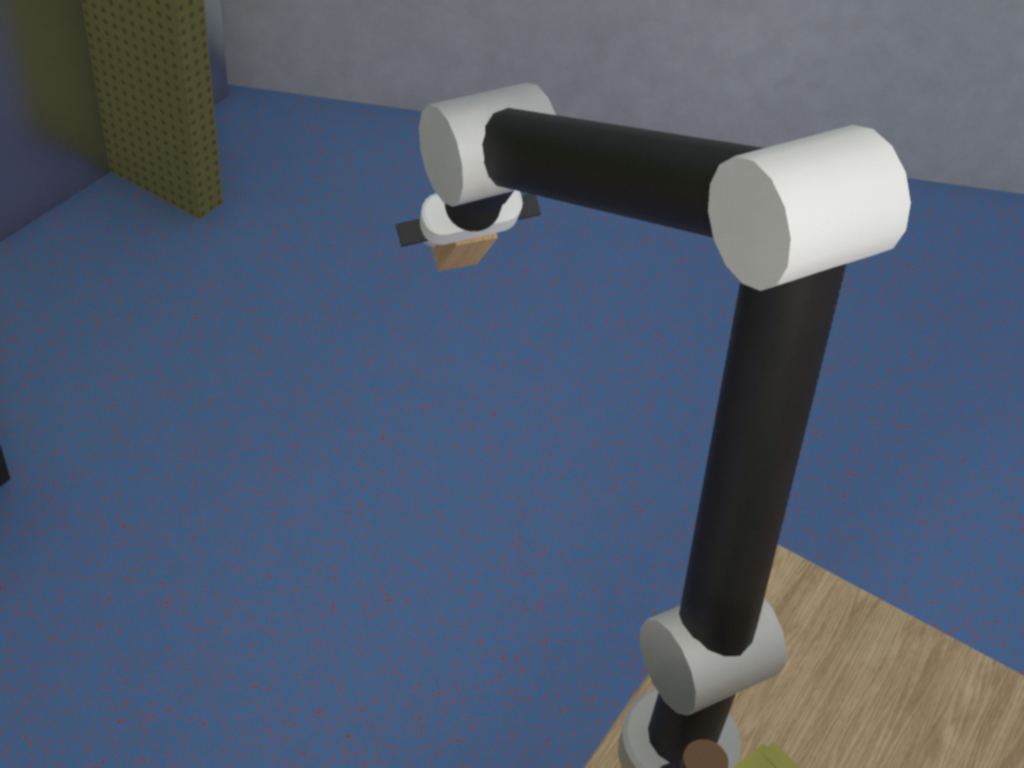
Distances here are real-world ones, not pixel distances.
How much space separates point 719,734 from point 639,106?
7.890 feet

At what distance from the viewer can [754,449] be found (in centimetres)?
82.0

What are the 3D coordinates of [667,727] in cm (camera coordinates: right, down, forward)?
(12.1, 26.8, 103.6)

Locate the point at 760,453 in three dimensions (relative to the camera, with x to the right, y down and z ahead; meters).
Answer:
(0.154, 0.043, 0.821)

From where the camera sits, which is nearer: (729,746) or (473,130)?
(473,130)

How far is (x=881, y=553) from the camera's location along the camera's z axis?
2.46m

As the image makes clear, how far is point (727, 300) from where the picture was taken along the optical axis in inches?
115.08

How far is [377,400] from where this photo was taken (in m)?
2.63

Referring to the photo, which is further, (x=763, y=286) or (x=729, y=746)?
(x=729, y=746)

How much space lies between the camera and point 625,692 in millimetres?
2210

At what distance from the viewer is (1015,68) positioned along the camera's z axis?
305.6cm

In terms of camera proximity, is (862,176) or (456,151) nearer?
(862,176)

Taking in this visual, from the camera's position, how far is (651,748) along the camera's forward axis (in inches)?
42.18

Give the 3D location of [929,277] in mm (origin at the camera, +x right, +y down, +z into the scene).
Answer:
(954, -243, 3035)

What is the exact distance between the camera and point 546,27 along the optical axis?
312.6cm

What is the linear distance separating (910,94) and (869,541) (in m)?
1.21

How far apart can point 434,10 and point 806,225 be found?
8.488 ft

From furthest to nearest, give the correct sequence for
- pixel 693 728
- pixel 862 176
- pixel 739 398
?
pixel 693 728
pixel 739 398
pixel 862 176

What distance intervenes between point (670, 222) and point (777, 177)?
12.0 centimetres

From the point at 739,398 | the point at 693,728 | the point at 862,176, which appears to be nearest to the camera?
the point at 862,176

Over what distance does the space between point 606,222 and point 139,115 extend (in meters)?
1.06

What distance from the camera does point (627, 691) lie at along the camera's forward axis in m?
2.21

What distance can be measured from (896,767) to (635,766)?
231 mm
